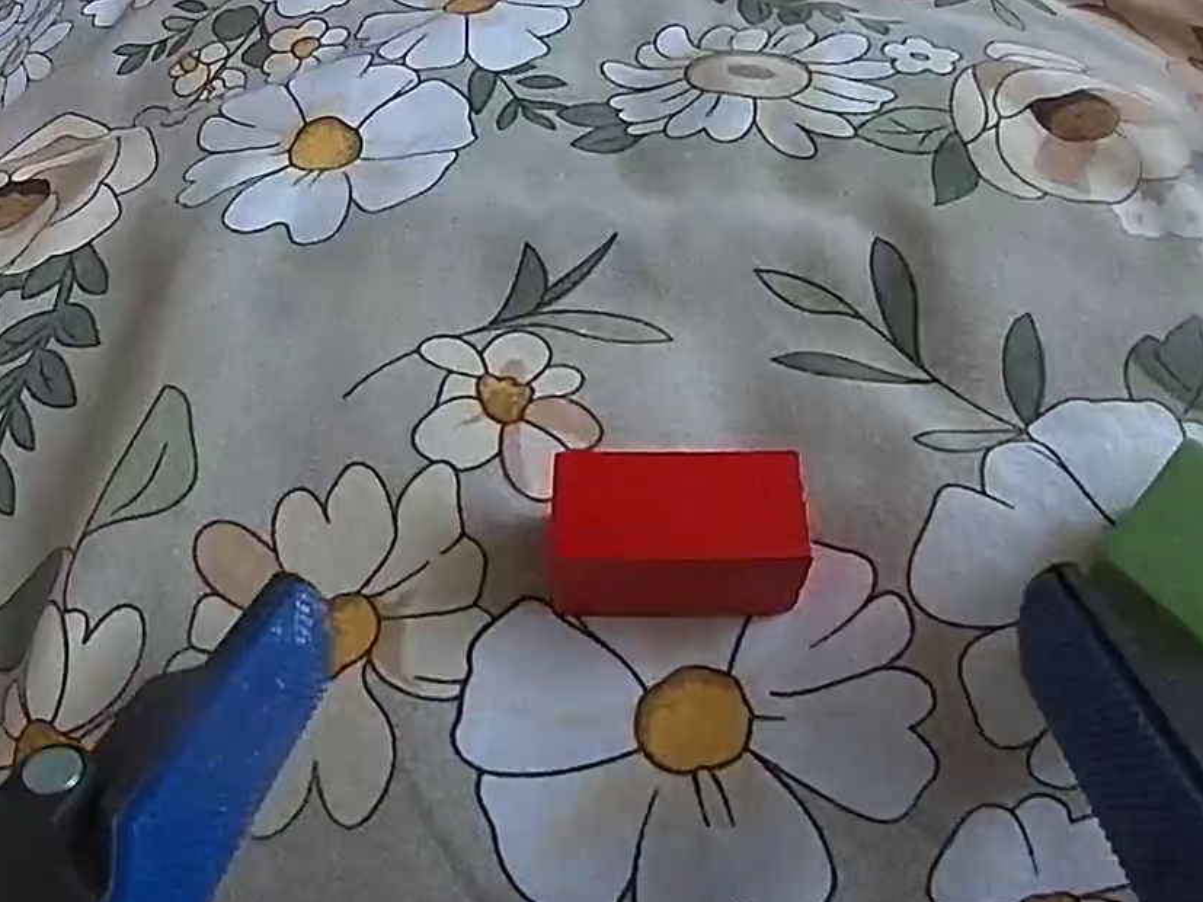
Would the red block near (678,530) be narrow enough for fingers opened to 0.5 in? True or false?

false

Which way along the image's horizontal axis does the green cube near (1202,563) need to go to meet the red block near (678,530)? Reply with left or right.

left

